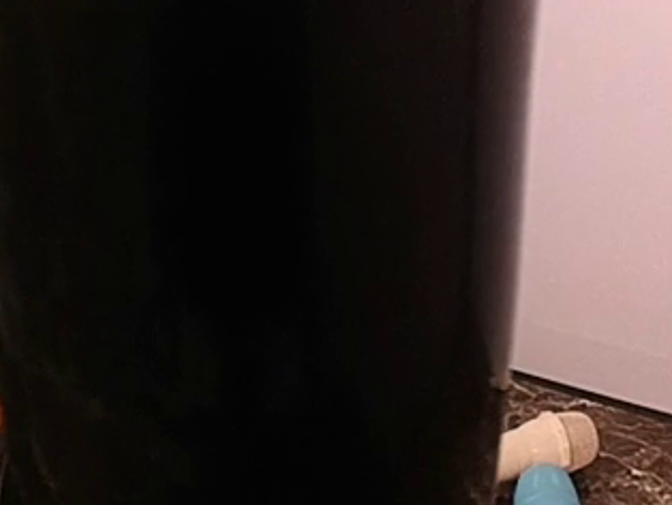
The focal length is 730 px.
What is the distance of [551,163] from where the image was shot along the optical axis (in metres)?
0.567

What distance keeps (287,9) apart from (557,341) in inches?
24.52

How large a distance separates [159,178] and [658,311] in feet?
1.896

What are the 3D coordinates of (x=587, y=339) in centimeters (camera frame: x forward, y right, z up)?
(60.5, 21.6, -7.5)

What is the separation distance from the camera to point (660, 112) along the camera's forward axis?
0.495 m

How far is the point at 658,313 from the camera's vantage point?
0.554m

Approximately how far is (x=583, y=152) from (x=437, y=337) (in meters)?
0.531

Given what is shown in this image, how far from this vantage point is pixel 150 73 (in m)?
0.043

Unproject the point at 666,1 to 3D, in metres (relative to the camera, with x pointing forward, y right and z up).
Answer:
(0.458, 0.234, 0.171)

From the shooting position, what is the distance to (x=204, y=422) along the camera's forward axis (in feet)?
0.168

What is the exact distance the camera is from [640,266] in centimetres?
55.0

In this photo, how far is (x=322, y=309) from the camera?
5.0 centimetres

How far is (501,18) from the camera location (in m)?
0.052

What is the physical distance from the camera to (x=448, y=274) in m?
0.055

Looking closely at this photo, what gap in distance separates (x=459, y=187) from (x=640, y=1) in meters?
0.497

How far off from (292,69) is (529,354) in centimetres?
64.0

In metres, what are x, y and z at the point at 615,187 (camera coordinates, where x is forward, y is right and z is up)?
(0.539, 0.216, 0.048)

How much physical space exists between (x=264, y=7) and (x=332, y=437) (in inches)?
1.22
